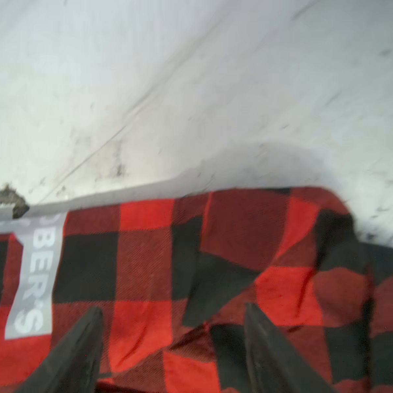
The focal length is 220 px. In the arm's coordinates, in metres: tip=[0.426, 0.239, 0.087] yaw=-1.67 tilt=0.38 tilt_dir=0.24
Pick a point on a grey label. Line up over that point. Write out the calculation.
Grey label: at (33, 273)
Where the gripper would land: (176, 275)
Offset right in the picture ≈ -0.092 m
Offset up in the picture ≈ -0.004 m
Picture right, in the arm's axes = (cos(yaw), sin(yaw)) = (cos(-1.67), sin(-1.67)) = (-0.099, -0.995)
Picture up, in the arm's axes = (-sin(yaw), cos(yaw)) = (0.995, -0.099)
Move = offset right * picture right + offset up * picture up = -0.092 * (-0.099, -0.995) + (-0.004) * (0.995, -0.099) = (0.005, 0.092) m
Goal = tip + move = (0.426, 0.239) + (0.005, 0.092) = (0.431, 0.331) m
Distance to move = sqrt(0.005^2 + 0.092^2) = 0.092 m
Lined up already (within 0.02 m)? 0.092 >= 0.02, so no
